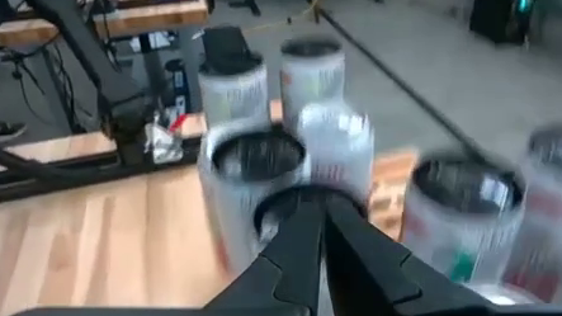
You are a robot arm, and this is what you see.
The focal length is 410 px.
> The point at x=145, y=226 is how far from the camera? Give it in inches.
25.6 inches.
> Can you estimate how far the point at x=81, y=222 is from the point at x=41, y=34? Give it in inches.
46.8 inches.
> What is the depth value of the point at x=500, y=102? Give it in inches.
101.2 inches.
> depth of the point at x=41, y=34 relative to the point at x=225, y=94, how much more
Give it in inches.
48.2 inches.
